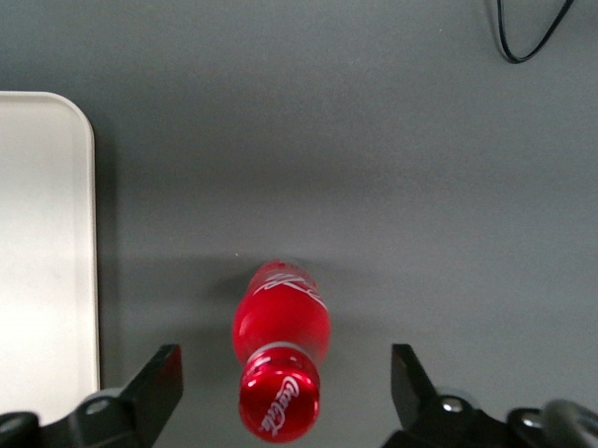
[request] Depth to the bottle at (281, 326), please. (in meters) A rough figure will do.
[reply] 0.16
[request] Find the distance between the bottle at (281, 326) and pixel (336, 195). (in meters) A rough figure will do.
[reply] 0.16
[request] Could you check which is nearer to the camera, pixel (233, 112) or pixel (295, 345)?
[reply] pixel (295, 345)
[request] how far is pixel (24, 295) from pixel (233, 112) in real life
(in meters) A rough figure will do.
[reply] 0.21
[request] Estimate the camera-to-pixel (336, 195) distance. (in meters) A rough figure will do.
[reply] 0.30
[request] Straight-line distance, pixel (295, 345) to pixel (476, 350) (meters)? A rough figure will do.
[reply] 0.24
